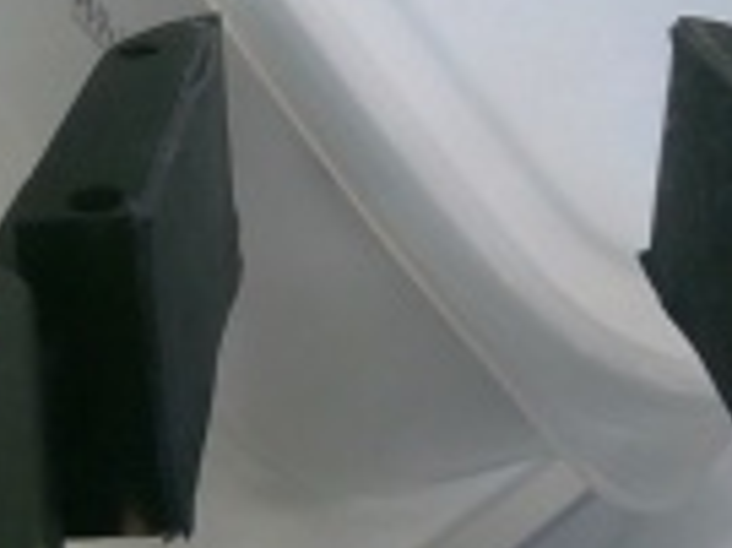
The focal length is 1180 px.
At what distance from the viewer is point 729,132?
0.317 ft

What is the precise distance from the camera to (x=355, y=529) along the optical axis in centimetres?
15.7

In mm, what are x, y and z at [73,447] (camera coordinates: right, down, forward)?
(-21, 12, 85)

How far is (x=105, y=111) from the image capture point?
0.316 ft

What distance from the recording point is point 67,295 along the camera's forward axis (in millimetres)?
82

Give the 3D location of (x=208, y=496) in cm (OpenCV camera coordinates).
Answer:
(-2.0, 2.8, 15.2)

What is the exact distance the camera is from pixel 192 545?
0.148 meters

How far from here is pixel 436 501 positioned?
0.164 m

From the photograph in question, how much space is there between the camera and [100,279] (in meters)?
0.082

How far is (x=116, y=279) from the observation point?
8.2 centimetres

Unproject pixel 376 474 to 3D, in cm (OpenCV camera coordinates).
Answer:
(0.1, 2.6, 16.1)

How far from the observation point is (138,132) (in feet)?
0.301
